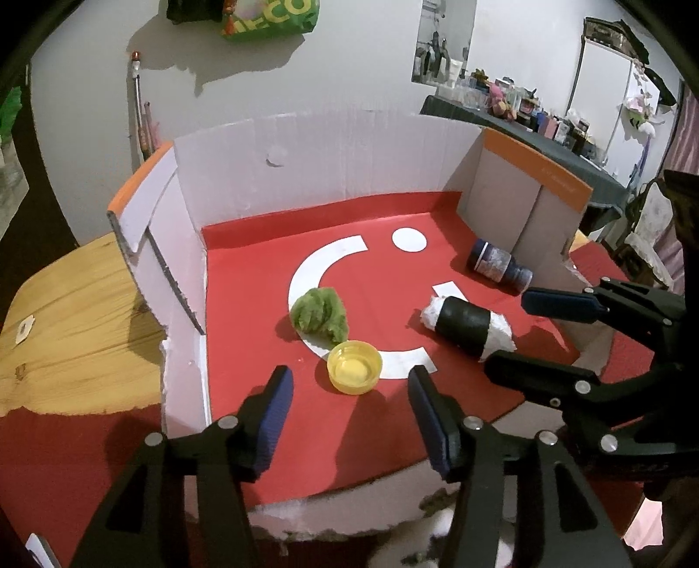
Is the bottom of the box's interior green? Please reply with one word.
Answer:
No
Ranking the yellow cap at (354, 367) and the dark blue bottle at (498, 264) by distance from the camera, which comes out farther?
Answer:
dark blue bottle
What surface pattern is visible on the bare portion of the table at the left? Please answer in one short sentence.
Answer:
The bare portion of the table displays a wood-grain pattern.
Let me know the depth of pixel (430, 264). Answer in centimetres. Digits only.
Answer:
22.2
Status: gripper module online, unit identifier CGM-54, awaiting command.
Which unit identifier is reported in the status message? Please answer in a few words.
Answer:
Unit identifier CGM-54
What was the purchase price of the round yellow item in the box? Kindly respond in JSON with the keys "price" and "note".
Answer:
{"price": null, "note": "The price cannot be determined from the photo."}
